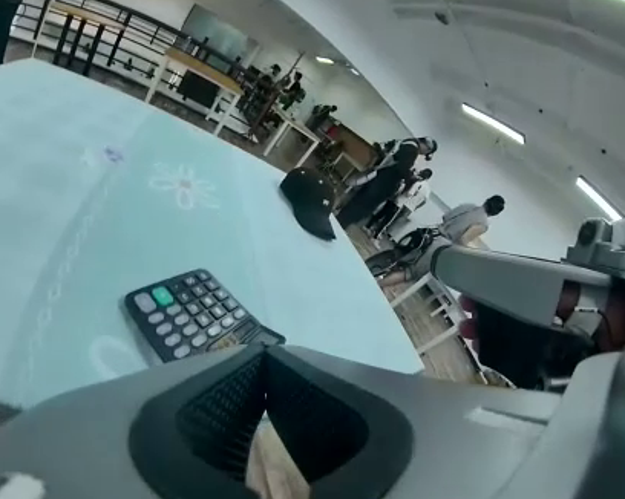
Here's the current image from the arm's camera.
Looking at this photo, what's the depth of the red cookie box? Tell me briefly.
I don't see the red cookie box anywhere in the frame.
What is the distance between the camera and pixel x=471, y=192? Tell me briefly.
Depth: 4.427m.
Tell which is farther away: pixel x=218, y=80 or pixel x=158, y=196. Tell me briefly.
I think pixel x=218, y=80.
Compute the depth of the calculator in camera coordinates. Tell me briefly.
Around 0.219m.
